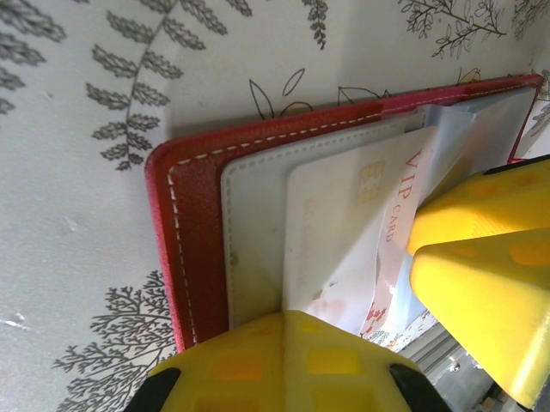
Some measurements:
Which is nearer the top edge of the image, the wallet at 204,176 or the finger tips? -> The wallet at 204,176 is closer to the top edge than the finger tips.
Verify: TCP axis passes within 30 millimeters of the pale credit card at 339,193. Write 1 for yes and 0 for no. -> 0
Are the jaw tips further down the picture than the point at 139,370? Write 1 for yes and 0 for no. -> 0.
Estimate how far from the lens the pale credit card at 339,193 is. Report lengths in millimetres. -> 82 millimeters from the camera.
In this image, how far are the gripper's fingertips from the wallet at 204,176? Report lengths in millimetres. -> About 54 millimeters straight-line.
